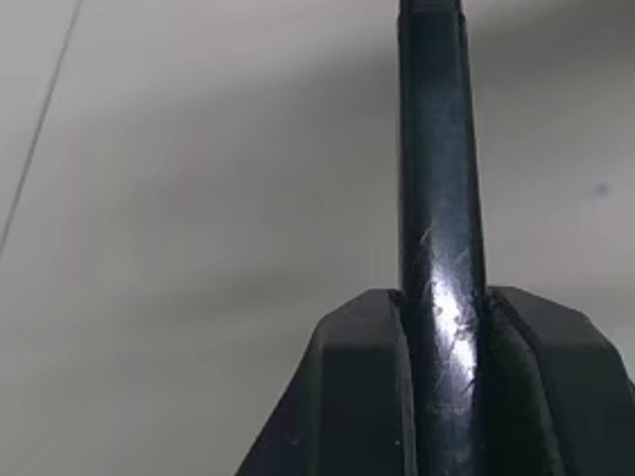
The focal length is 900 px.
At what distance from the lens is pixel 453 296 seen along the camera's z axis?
9.0 centimetres

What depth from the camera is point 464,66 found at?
0.109m

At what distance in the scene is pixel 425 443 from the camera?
80 millimetres

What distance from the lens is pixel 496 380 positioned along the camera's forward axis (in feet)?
0.272

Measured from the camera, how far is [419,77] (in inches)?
4.23

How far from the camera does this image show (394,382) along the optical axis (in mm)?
74

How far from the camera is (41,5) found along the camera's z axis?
15.33 inches

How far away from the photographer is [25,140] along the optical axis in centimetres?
33.3
